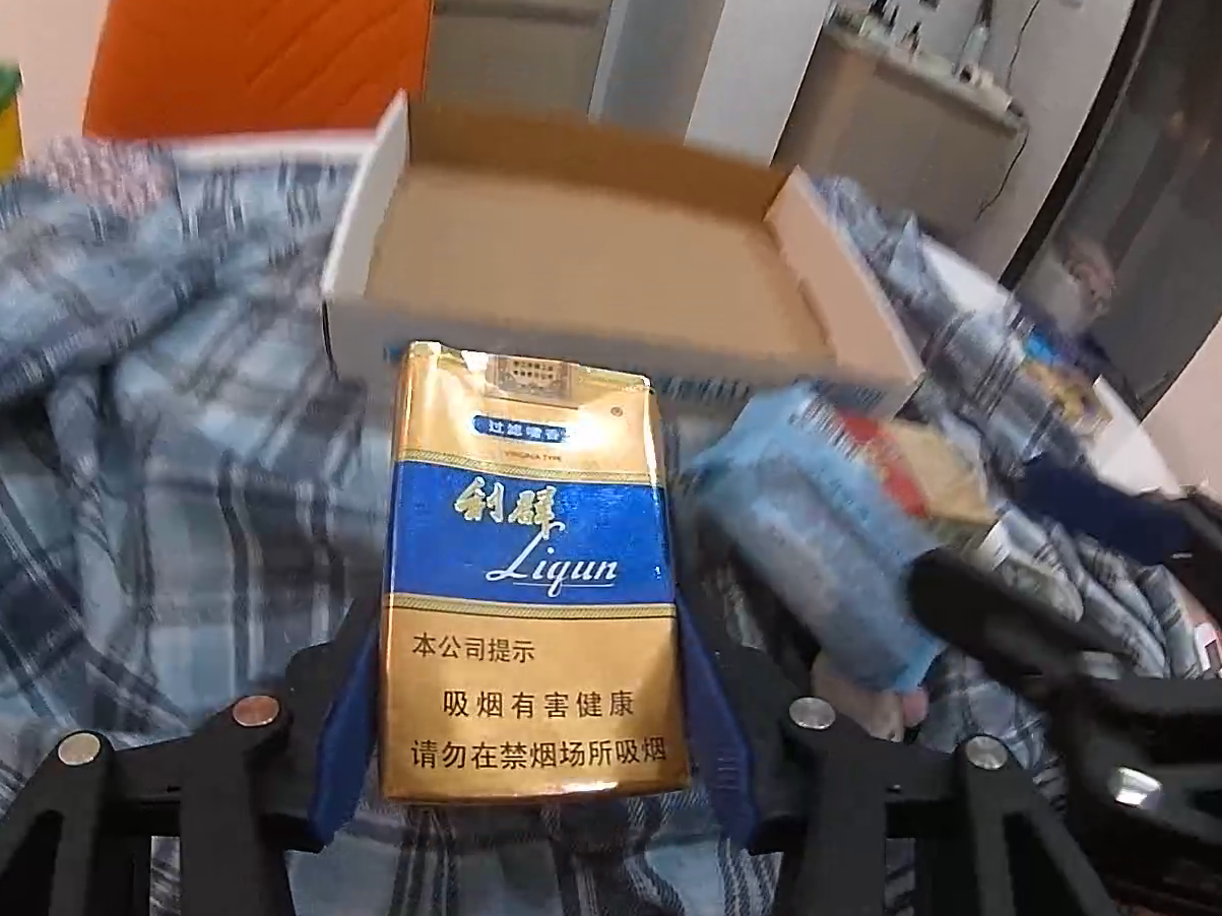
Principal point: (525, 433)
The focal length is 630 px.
Operator: Give me the signed offset of the soft gold-and-blue foil pack from the camera along each of the axes x right, y forward, z up, in cm.
Robot: (0.1, 9.7, -4.1)
